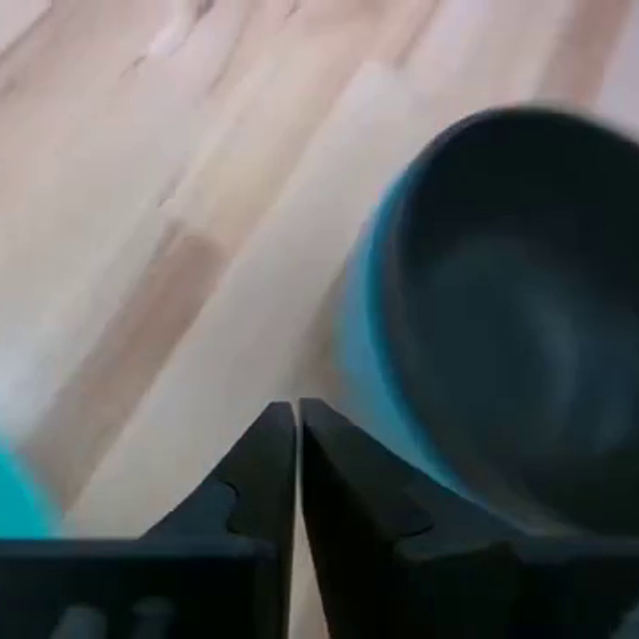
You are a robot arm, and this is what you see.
remaining TCP advance to the black bowl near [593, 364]: 11.7 cm
the black bowl lateral side relative to the gripper: right
